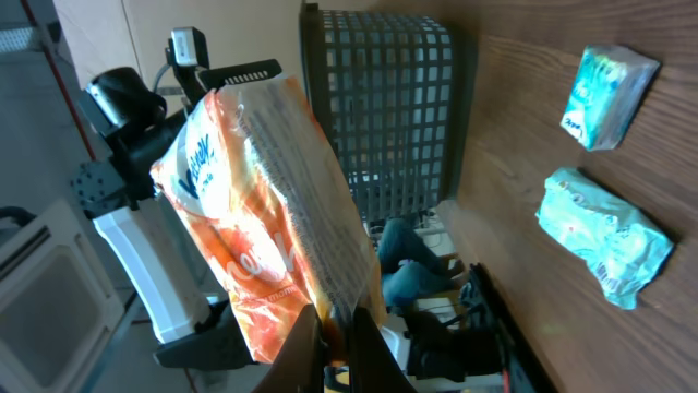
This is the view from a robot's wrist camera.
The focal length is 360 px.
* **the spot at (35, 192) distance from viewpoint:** 297.6 centimetres
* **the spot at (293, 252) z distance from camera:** 9.6 centimetres
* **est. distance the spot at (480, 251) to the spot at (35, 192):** 372.0 centimetres
